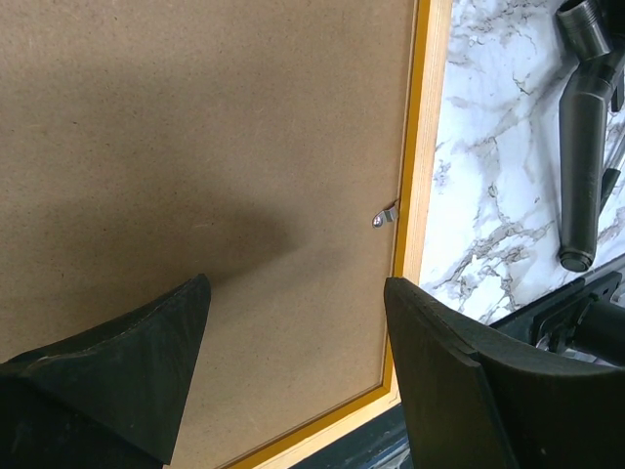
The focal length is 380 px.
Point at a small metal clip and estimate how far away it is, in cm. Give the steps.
Location: (389, 214)
Opposite edges: (373, 225), (397, 209)
Size in the image = √((397 − 373)² + (225 − 209)²) = 29 px
Physical size ≈ 1.6 cm
Distance from the camera = focal length × physical size ÷ size in the image = 380 × 1.6 ÷ 29 = 21.0 cm
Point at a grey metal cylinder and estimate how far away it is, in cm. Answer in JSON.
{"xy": [580, 17], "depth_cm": 23.7}
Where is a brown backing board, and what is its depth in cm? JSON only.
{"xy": [186, 139], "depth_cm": 13.2}
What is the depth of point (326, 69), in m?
0.154
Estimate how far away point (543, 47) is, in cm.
25.1
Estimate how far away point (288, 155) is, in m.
0.156
